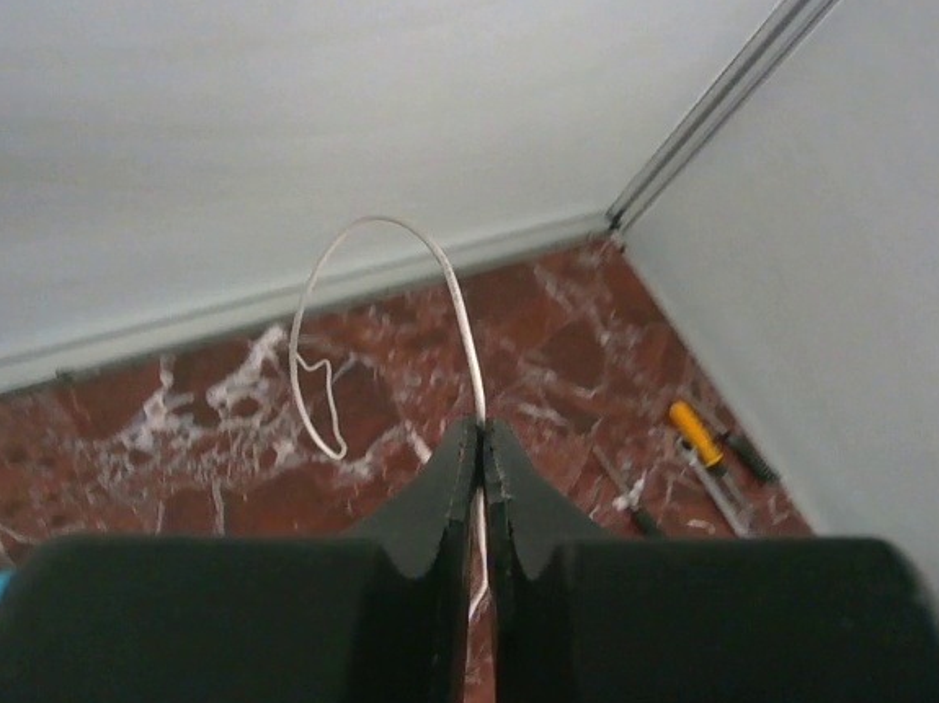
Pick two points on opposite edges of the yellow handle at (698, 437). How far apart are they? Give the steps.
True size ≈ 7.6 cm
Edge pixels: (673, 402), (717, 463)
Size in pixels = √((717 - 673)² + (463 - 402)²) = 75 px
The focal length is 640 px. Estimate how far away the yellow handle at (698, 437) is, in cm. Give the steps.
Depth = focal length · true size / size in pixels = 640 · 7.6 / 75 = 64.9 cm
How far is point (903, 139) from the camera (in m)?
0.572
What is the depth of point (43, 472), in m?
0.436
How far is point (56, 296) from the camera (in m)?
0.429
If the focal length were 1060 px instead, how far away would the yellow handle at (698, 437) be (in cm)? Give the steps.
Depth = focal length · true size / size in pixels = 1060 · 7.6 / 75 = 107.4 cm
